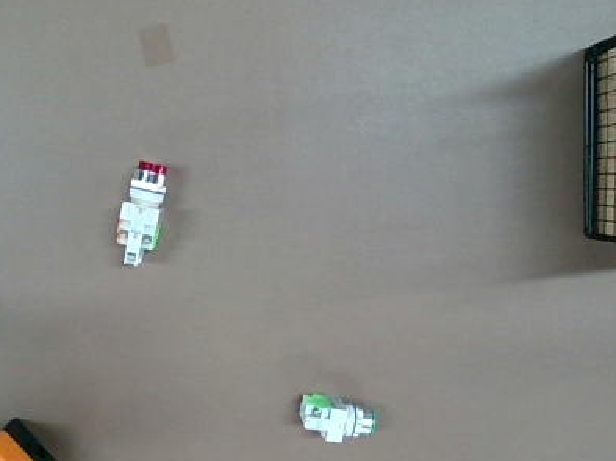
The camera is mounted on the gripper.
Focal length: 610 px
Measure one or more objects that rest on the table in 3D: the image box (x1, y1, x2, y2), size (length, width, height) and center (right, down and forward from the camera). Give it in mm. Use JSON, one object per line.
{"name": "white cylindrical connector", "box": [300, 394, 377, 442], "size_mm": [68, 29, 40], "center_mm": [26, 160, 518]}

